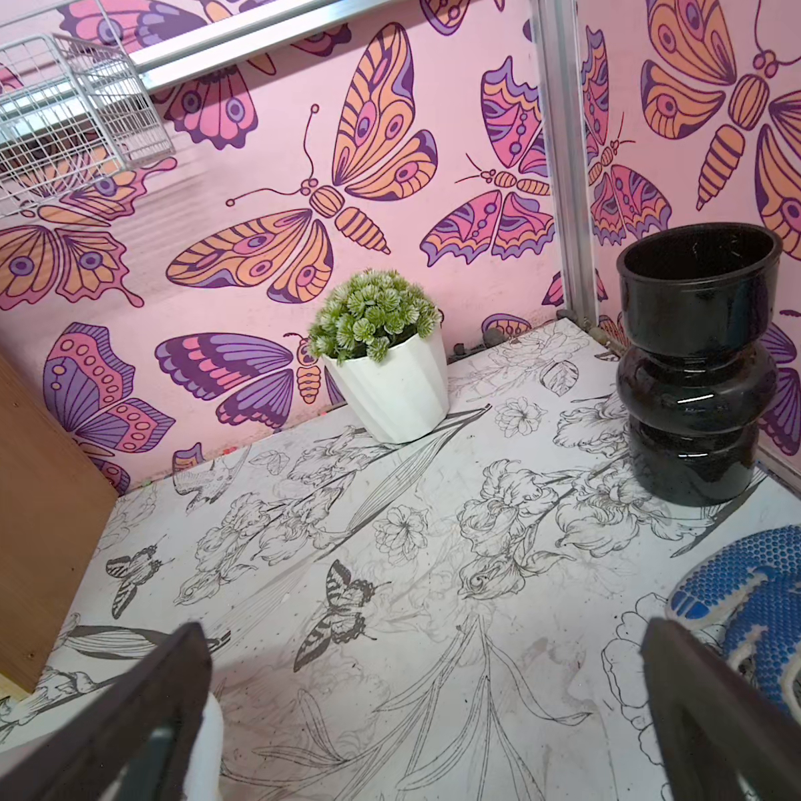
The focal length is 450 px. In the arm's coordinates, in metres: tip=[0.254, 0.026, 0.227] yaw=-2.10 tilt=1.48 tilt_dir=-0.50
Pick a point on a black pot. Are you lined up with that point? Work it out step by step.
Black pot: at (708, 354)
Going straight down, the gripper lands: below the image
Offset right in the image ≈ 0.160 m
Offset up in the image ≈ 0.207 m
Image right, in the arm's axes = (cos(yaw), sin(yaw)) = (cos(-2.10), sin(-2.10)) = (-0.505, -0.863)
Image up, in the arm's axes = (-sin(yaw), cos(yaw)) = (0.863, -0.505)
Move = offset right · image right + offset up · image up = 0.160 · (-0.505, -0.863) + 0.207 · (0.863, -0.505) = (0.098, -0.243) m
Goal = tip + move = (0.254, 0.026) + (0.098, -0.243) = (0.352, -0.217) m
Distance to move = √(0.098² + (-0.243)²) = 0.262 m
Lined up (within 0.02 m)? 0.262 ≥ 0.02, so no
